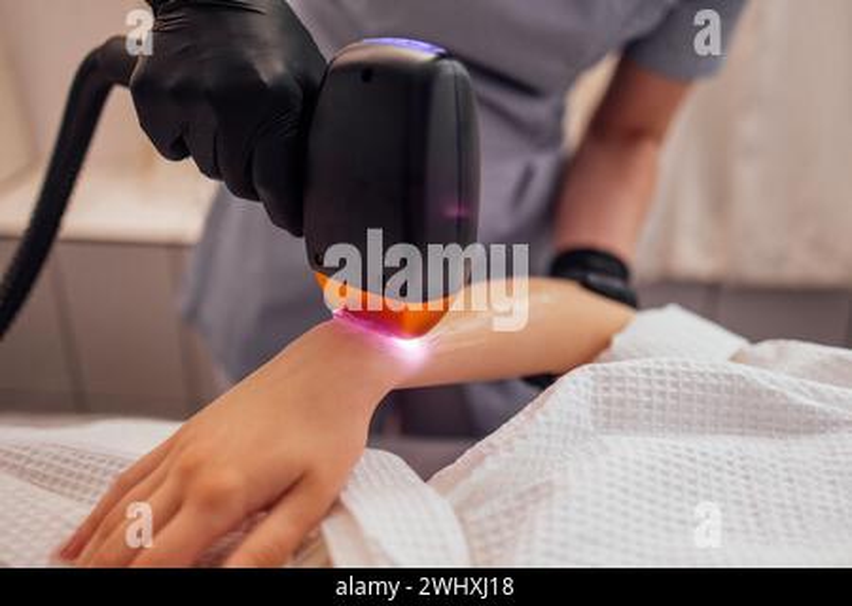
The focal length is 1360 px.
Camera-to-orange glowing tip range? Tell me briefly.
Maybe 69.8 cm.

How far is the device head from me, looking through this camera? Tell me briefly.
63.3 cm, roughly.

Check whether the distance from the camera to pixel 500,445 exceeds 40 cm.
yes

how far away is pixel 267,116 from the camera in this shot
Tell me briefly.
Around 66.5 cm.

Is pixel 487,470 in excess of 160 cm from the lens?
no

